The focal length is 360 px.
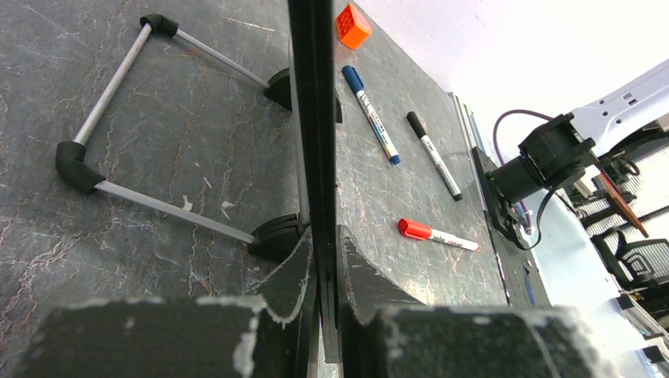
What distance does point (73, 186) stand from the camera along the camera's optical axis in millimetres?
160

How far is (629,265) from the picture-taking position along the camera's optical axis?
131.82 inches

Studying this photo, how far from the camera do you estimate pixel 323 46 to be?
60 mm

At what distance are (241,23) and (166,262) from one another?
255mm

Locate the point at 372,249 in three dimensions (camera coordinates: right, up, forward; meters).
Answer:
(0.030, -0.048, 0.286)

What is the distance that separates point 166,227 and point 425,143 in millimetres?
380

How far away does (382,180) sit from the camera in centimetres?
36.0

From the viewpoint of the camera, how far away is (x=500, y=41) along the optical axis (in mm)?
723

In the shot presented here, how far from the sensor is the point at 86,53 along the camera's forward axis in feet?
0.665

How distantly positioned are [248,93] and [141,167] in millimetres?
123

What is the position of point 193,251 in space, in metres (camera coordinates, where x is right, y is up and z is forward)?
(-0.072, -0.032, 0.183)

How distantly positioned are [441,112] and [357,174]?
39.0cm

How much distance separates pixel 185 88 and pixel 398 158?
23.1cm

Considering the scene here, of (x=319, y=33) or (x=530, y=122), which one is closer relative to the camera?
(x=319, y=33)

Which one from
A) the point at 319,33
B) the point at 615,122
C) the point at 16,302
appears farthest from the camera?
the point at 615,122

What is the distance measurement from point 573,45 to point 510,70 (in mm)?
120

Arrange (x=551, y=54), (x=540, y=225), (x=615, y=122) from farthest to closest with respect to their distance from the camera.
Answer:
(x=551, y=54) > (x=540, y=225) > (x=615, y=122)

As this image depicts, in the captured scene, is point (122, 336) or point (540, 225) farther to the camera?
point (540, 225)

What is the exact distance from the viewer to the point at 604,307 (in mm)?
691

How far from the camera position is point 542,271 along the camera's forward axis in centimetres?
54.5

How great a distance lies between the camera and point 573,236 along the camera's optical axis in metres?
0.856

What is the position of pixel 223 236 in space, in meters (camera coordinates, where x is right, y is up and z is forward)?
(-0.062, -0.027, 0.200)
